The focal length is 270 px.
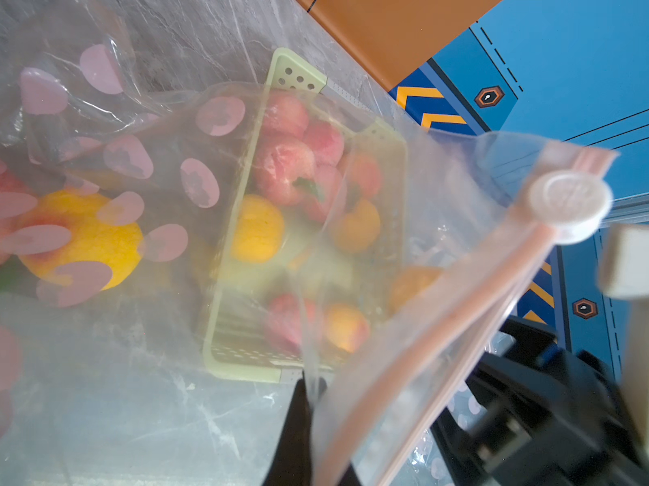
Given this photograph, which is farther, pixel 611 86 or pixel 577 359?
pixel 611 86

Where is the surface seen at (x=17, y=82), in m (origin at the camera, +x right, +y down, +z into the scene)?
(-0.249, -0.122, 0.208)

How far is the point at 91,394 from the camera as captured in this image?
21.1 centimetres

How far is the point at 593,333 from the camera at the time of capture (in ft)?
2.15

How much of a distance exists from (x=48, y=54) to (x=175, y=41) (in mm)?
115

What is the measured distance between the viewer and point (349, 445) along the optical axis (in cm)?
6.8

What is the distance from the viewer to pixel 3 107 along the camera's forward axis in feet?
0.66

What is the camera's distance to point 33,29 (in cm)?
21.9

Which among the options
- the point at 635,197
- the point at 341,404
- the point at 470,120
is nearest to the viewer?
the point at 341,404

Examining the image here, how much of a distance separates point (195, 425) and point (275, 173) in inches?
9.55

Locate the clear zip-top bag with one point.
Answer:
[374, 295]

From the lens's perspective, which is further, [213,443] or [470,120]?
[470,120]

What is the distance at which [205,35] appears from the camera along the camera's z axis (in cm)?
31.5

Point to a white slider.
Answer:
(570, 205)

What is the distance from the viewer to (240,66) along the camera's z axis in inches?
13.24

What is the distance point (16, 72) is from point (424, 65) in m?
0.54

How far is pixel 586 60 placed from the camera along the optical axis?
439 millimetres

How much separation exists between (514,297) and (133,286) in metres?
0.28

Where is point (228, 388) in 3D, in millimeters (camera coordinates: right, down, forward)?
(-97, 137, 272)
